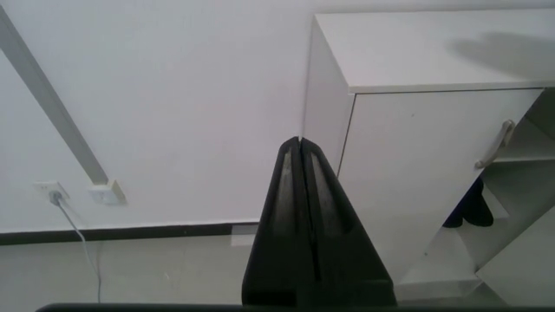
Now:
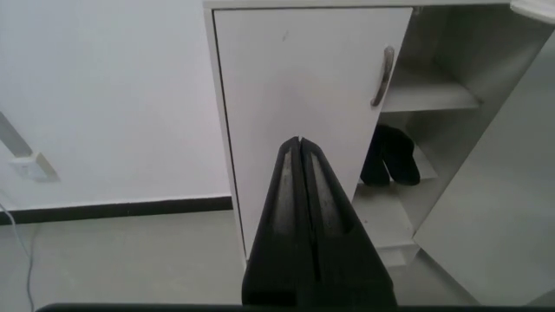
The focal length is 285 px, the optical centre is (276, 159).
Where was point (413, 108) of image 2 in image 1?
[501, 158]
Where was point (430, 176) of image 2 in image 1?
[501, 216]
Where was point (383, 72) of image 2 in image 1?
[500, 139]
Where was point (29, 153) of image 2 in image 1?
[106, 181]
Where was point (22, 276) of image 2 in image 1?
[93, 293]
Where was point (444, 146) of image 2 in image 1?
[519, 188]
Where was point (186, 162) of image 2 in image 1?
[248, 190]
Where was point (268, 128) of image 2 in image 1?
[373, 186]
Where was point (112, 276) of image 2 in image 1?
[175, 297]
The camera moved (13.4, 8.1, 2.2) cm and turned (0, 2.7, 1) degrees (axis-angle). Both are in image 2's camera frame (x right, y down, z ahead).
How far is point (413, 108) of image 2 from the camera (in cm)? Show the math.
Same point in image 1: (501, 158)
Lens distortion: small
Without the rotation = (501, 158) rotated by (0, -2.7, -1) degrees = (480, 154)
Shift in x = 480 - 413 = 67 px
Pixels from centre = 480 - 276 = 204 px
Depth = (focal length · move right - pixels from centre · move ahead) / shift = (285 · 13.4 - 204 · 2.2) / 67 = (3819 - 448.8) / 67 = 3370.2 / 67 = 50.3 cm
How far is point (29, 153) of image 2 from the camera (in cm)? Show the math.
Same point in image 1: (106, 181)
Lens distortion: small
Without the rotation = (106, 181) rotated by (0, -2.7, -1) degrees = (88, 185)
Shift in x = 88 - 29 = 59 px
Pixels from centre = 88 - 276 = -188 px
Depth = (focal length · move right - pixels from centre · move ahead) / shift = (285 · 13.4 - (-188) · 2.2) / 59 = (3819 - (-413.6)) / 59 = 4232.6 / 59 = 71.7 cm
